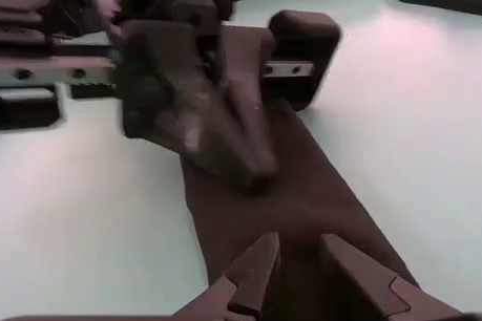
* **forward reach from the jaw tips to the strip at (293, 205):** 35 mm
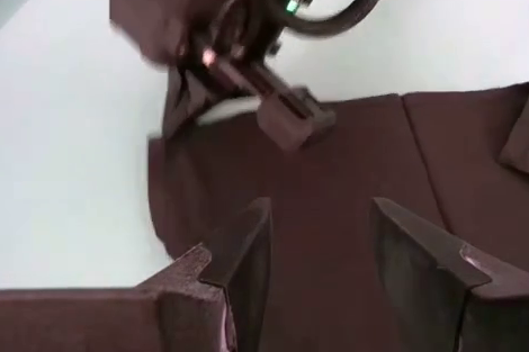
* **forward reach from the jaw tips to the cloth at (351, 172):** 186 mm
